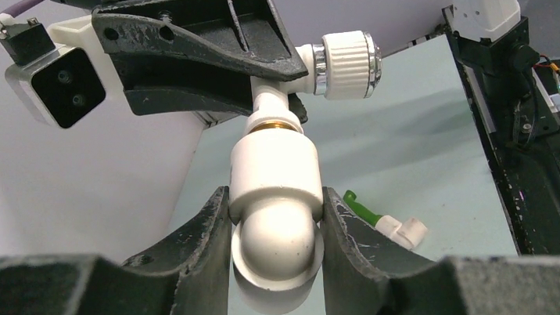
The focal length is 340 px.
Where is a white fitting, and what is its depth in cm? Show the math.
Location: (405, 233)
Opposite edges: (382, 216), (421, 240)
Apparent span = sqrt((421 - 382)**2 + (240 - 216)**2) = 46 px
Physical span ~ 6.1 cm
Depth = focal length * physical span / apparent span = 340 * 6.1 / 46 = 45.1 cm
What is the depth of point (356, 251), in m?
0.08
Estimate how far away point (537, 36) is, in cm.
57.5
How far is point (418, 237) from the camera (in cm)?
45.6
